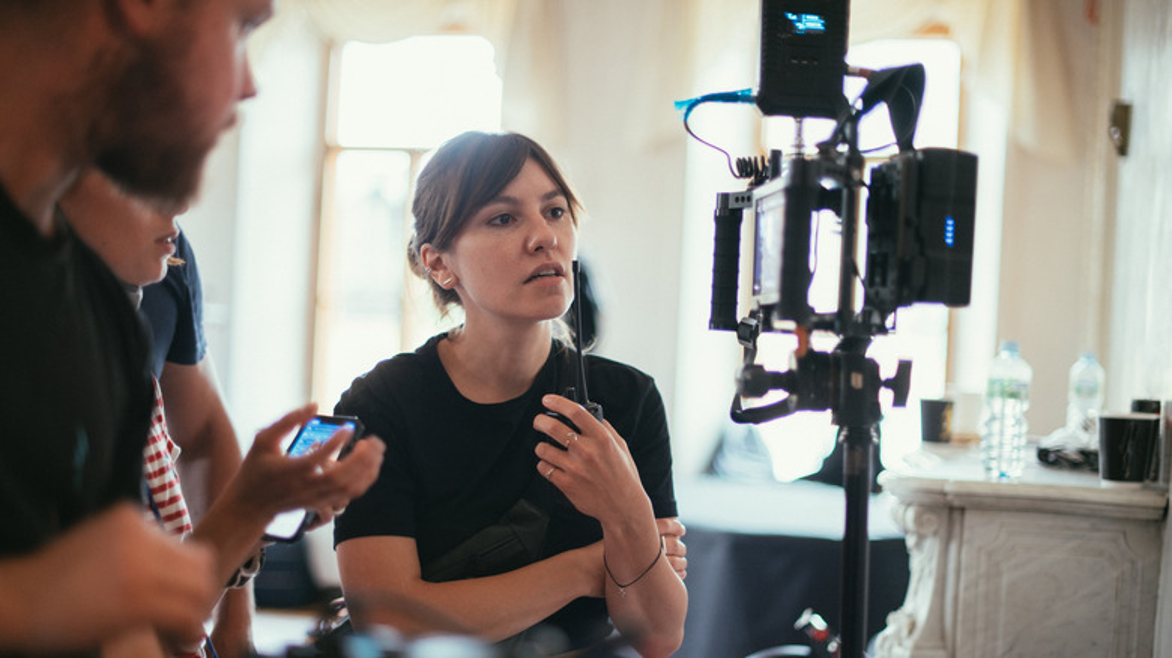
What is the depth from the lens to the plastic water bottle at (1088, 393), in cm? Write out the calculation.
Opposite edges: (1089, 351), (1083, 446)
True size across the view ≈ 31.5 cm
Size in the image = √((1089 − 1083)² + (446 − 351)²) = 95 px
Focal length ≈ 940 px
Depth = focal length × true size / size in the image = 940 × 31.5 / 95 = 311.7 cm
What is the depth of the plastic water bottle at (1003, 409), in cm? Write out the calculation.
Opposite edges: (1013, 340), (1000, 479)
True size across the view ≈ 37.3 cm
Size in the image = √((1013 − 1000)² + (479 − 340)²) = 140 px
Depth = focal length × true size / size in the image = 940 × 37.3 / 140 = 250.4 cm
